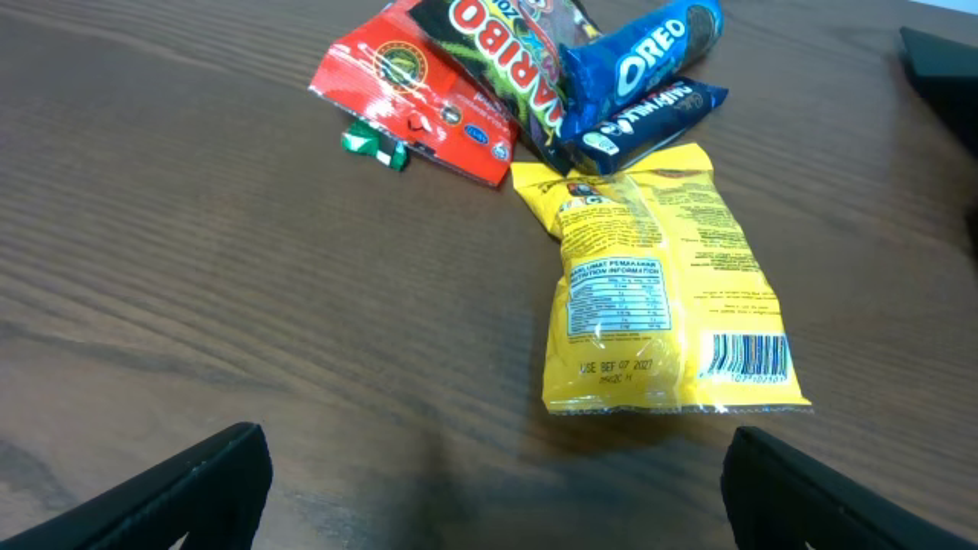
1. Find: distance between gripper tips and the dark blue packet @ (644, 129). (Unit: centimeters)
24.0
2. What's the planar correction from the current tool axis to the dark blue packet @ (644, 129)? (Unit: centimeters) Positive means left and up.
[-8.7, 2.2]
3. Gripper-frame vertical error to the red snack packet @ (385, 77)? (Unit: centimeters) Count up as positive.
5.1
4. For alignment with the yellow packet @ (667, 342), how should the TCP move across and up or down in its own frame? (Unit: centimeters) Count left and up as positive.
[-6.8, -3.6]
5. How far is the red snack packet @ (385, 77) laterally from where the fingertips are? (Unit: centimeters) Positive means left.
5.7
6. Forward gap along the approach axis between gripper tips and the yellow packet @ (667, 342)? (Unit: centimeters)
9.1
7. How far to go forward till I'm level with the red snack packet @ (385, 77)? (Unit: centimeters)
21.2
